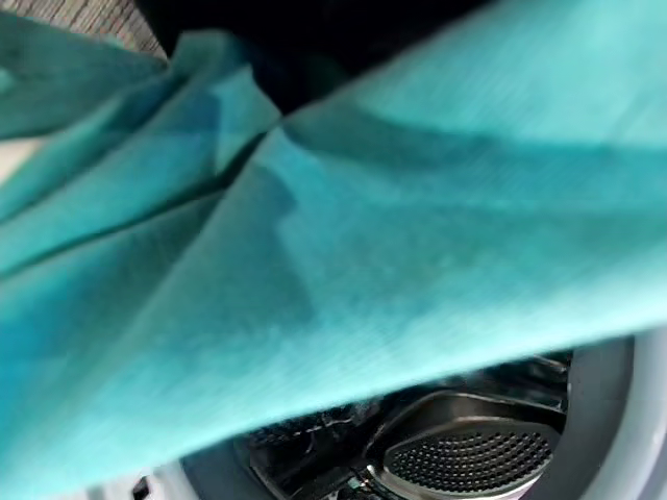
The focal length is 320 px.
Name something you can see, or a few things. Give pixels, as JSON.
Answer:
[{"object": "washer drum", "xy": [469, 452]}]

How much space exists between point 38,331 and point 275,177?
0.198ft

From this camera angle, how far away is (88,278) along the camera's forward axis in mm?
71

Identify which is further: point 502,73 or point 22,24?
point 22,24

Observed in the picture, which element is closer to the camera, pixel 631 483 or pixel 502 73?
pixel 502 73

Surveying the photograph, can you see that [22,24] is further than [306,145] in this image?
Yes

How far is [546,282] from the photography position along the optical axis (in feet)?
0.164

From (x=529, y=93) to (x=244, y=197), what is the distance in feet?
0.173

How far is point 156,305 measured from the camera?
62 mm

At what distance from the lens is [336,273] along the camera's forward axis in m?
0.058

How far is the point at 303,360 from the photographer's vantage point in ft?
0.187

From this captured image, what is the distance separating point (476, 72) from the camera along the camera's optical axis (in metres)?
0.053

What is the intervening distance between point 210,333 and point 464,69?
0.062 metres

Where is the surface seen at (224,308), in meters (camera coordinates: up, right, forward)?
(-0.007, -0.021, 0.059)

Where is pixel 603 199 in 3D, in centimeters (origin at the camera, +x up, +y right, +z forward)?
(1.1, 4.2, 5.2)

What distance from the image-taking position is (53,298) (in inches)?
2.75

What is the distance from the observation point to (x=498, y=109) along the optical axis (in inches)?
2.14

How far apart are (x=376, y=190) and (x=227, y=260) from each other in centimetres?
3.1
